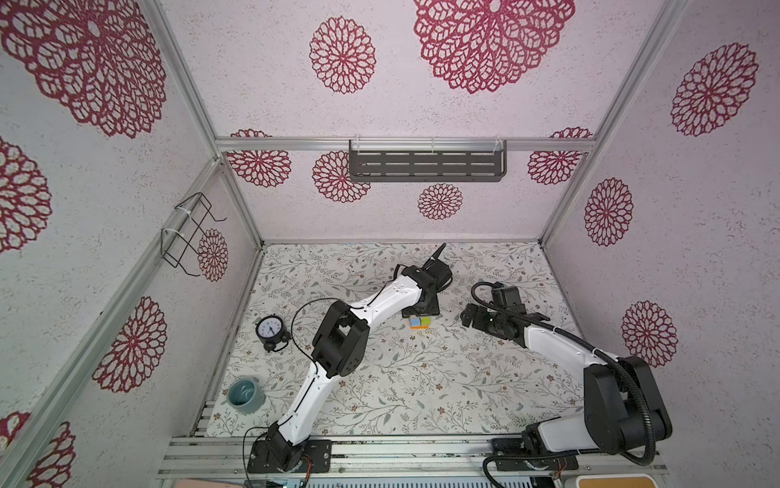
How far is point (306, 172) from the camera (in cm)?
104.3
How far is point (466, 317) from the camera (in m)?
0.848
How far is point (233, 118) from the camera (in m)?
0.900
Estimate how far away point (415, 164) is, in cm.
95.7
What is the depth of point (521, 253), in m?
1.204
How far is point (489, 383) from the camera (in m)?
0.876
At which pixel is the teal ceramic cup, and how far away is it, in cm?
(243, 393), 84.1 cm
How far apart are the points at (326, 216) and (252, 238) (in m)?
0.319
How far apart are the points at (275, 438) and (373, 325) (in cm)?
33.7
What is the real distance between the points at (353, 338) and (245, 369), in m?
0.524
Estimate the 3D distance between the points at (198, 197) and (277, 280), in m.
0.381
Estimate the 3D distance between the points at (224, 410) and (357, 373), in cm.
37.3
